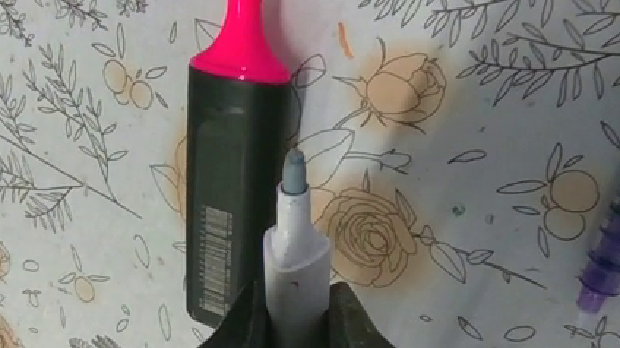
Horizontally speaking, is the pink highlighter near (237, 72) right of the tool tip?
no
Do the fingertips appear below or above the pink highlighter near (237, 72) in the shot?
below
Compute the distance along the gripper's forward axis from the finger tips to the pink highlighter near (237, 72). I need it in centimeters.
4.1
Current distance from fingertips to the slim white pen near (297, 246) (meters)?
0.039
